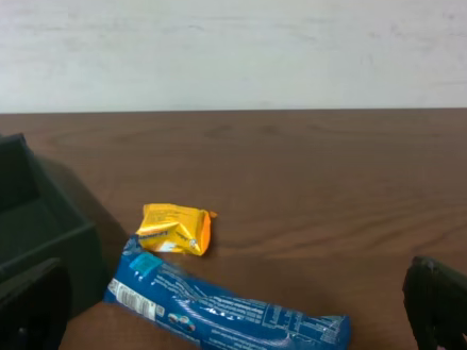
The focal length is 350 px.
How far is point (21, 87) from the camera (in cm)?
58.5
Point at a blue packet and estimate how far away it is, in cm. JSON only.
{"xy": [222, 321], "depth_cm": 22.2}
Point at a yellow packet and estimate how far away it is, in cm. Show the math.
Pixel: (172, 232)
Endpoints: (142, 224), (209, 235)
Size in the image = √((209 - 142)² + (235 - 224)²) = 68 px
Actual size ≈ 6.1 cm
Depth = focal length × actual size / size in the image = 350 × 6.1 / 68 = 31.4 cm
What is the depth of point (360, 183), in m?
0.418
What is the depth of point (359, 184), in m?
0.416
